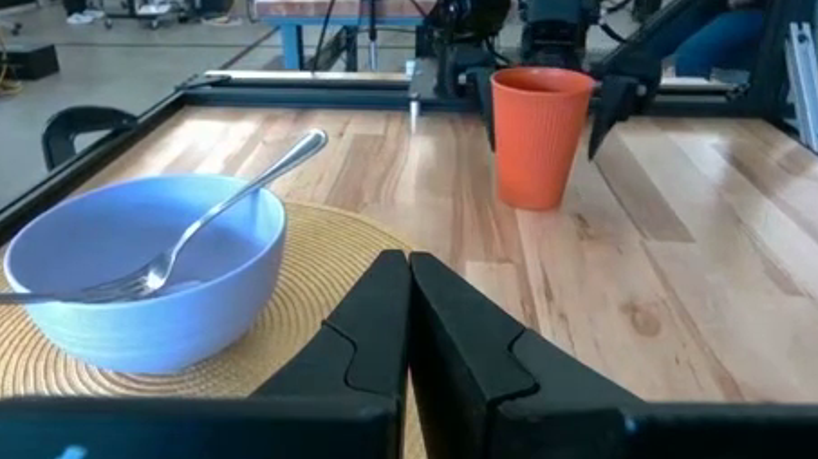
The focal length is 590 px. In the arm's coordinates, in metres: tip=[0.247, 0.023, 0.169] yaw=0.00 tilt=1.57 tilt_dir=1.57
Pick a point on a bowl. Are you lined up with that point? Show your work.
Bowl: pixel (107, 230)
Where the gripper would land, going straight down: below the picture
Offset right in the picture: about -0.187 m
Offset up in the picture: about 0.263 m
Picture right, in the arm's axes = (cos(yaw), sin(yaw)) = (cos(0.00), sin(0.00)) = (1.000, 0.000)
Picture up, in the arm's axes = (-sin(yaw), cos(yaw)) = (0.000, 1.000)
Move = offset right * picture right + offset up * picture up = -0.187 * (1.000, 0.000) + 0.263 * (0.000, 1.000) = (-0.187, 0.263) m
Target = tip + move = (0.247, 0.023) + (-0.187, 0.263) = (0.060, 0.286) m
Distance to move = sqrt((-0.187)^2 + 0.263^2) = 0.323 m
Lined up (within 0.02 m)? 0.323 >= 0.02, so no
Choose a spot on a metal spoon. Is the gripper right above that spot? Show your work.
Metal spoon: pixel (147, 275)
Where the gripper would land, going straight down: below the picture
Offset right in the picture: about -0.154 m
Offset up in the picture: about 0.238 m
Picture right, in the arm's axes = (cos(yaw), sin(yaw)) = (cos(0.00), sin(0.00)) = (1.000, 0.000)
Picture up, in the arm's axes = (-sin(yaw), cos(yaw)) = (0.000, 1.000)
Move = offset right * picture right + offset up * picture up = -0.154 * (1.000, 0.000) + 0.238 * (0.000, 1.000) = (-0.154, 0.238) m
Target = tip + move = (0.247, 0.023) + (-0.154, 0.238) = (0.093, 0.261) m
Distance to move = sqrt((-0.154)^2 + 0.238^2) = 0.283 m
Lined up (within 0.02 m)? 0.283 >= 0.02, so no
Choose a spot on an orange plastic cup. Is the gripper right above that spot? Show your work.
Orange plastic cup: pixel (548, 98)
Where the gripper would land, going straight down: below the picture
Offset right in the picture: about 0.138 m
Offset up in the picture: about 0.377 m
Picture right, in the arm's axes = (cos(yaw), sin(yaw)) = (cos(0.00), sin(0.00)) = (1.000, 0.000)
Picture up, in the arm's axes = (-sin(yaw), cos(yaw)) = (0.000, 1.000)
Move = offset right * picture right + offset up * picture up = 0.138 * (1.000, 0.000) + 0.377 * (0.000, 1.000) = (0.138, 0.377) m
Target = tip + move = (0.247, 0.023) + (0.138, 0.377) = (0.385, 0.400) m
Distance to move = sqrt(0.138^2 + 0.377^2) = 0.401 m
Lined up (within 0.02 m)? 0.401 >= 0.02, so no
